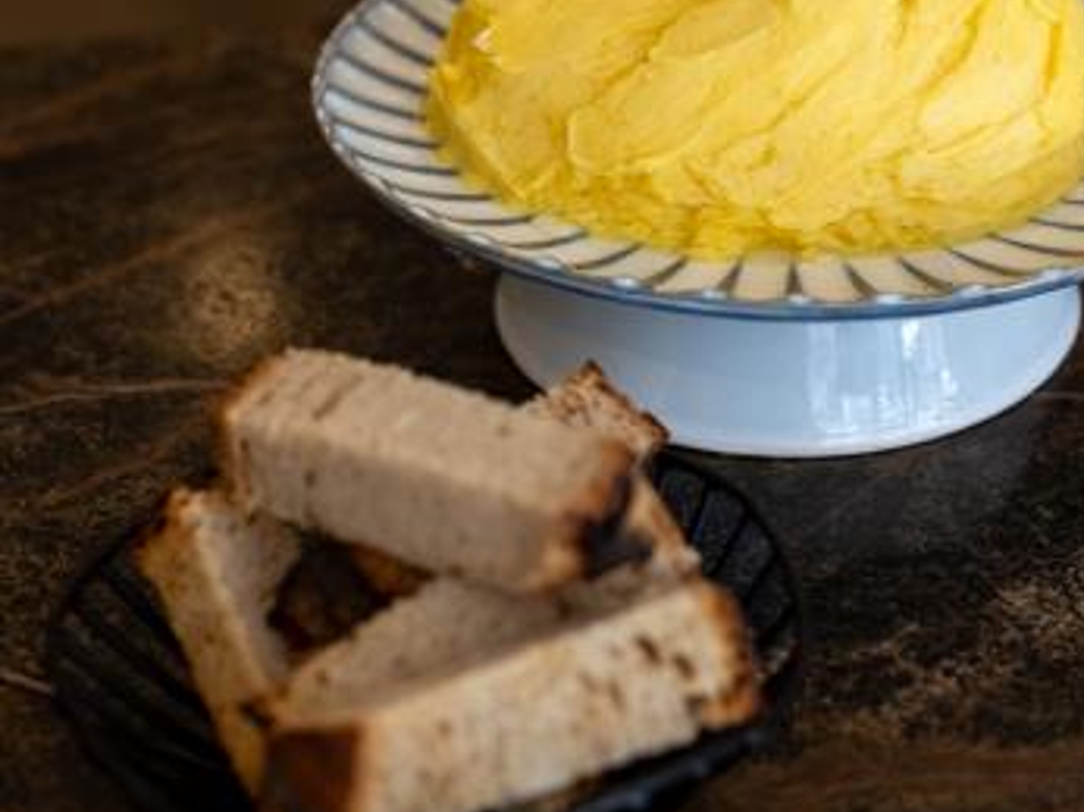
The bread crust at pixel (x=474, y=706): more than 2 m from the lens or not? Write 1 for yes and 0 for no. -> 0
Now determine: the white ceramic cake stand at pixel (x=813, y=308) or the surface at (x=252, y=205), which is farther from the camera? -> surface at (x=252, y=205)
please estimate depth for the surface at (x=98, y=208)
[metres] -> 1.303
Camera distance of the pedestal base of cake stand at pixel (x=797, y=368)? [metres] -> 1.160
If I drew a straight line from the white ceramic cake stand at pixel (x=813, y=308) to the pedestal base of cake stand at pixel (x=797, y=368), how long would it be? [metres] -> 0.073
